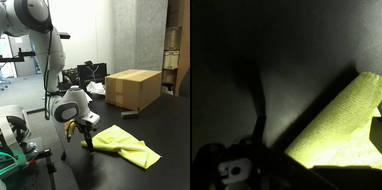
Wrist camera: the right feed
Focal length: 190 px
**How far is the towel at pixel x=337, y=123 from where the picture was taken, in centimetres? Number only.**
14.9

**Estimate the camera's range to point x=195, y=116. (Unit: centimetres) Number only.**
16.8

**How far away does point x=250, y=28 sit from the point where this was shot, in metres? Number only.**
0.135

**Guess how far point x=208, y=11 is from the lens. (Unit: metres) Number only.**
0.129

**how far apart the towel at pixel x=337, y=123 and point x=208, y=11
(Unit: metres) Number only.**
0.122

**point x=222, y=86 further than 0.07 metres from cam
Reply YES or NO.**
YES

